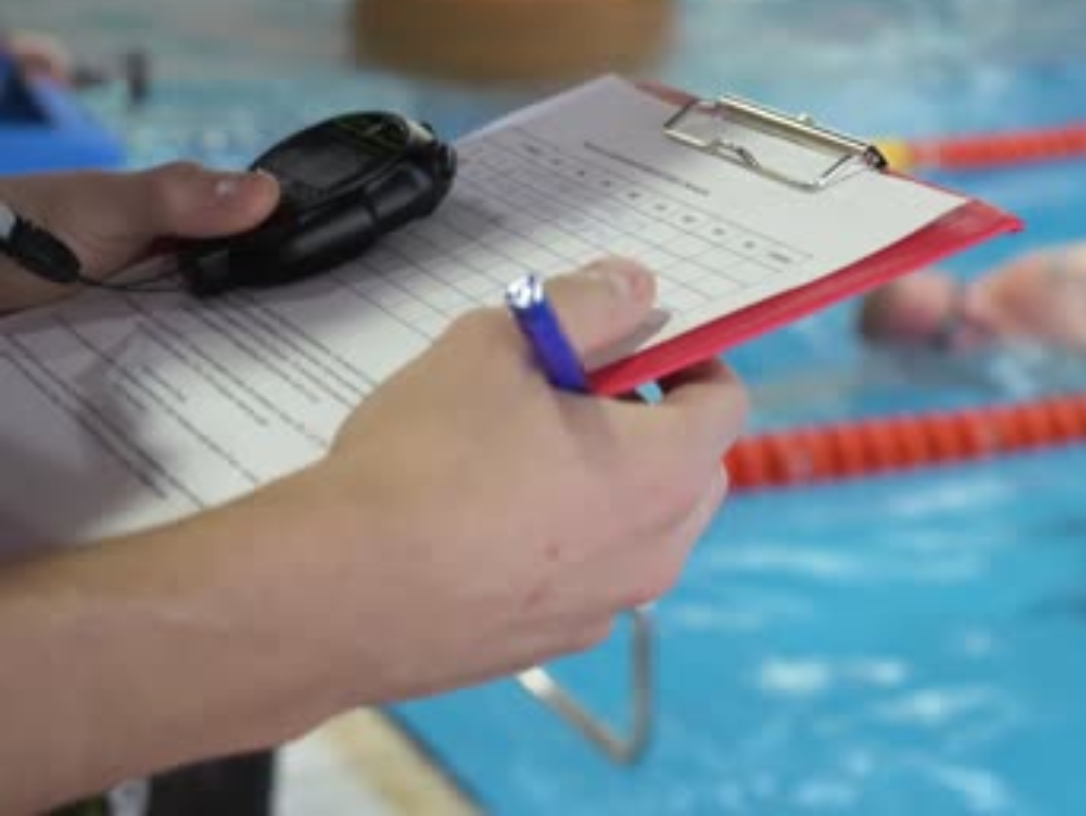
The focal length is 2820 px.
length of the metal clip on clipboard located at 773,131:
9.1cm.
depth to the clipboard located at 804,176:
112.8cm.
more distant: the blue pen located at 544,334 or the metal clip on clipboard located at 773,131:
The metal clip on clipboard.
